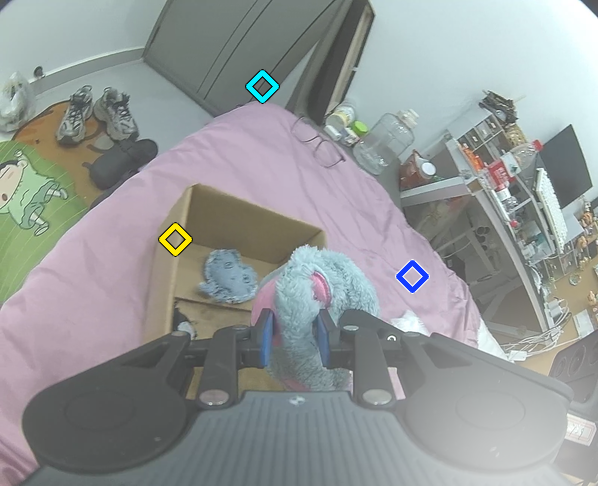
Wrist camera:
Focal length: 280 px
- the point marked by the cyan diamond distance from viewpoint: 1053 mm
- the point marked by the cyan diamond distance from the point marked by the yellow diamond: 1098 mm
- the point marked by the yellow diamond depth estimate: 205 mm
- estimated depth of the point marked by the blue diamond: 573 mm
